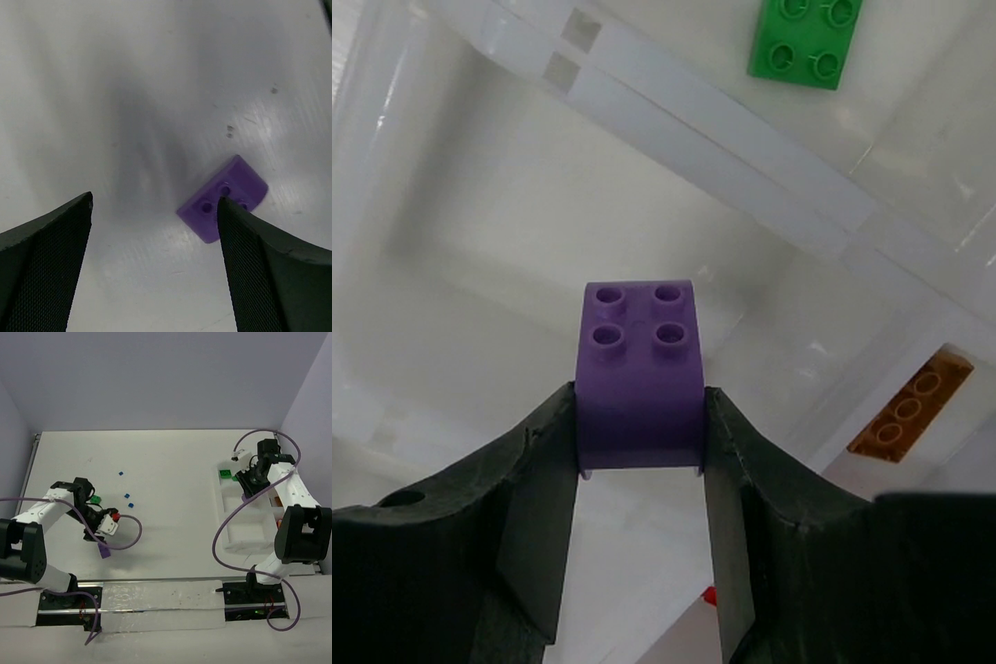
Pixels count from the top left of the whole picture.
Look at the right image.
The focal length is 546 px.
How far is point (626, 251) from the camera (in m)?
0.225
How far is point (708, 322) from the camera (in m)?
0.247
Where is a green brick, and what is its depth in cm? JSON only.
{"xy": [814, 39], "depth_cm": 18.1}
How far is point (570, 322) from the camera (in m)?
0.240
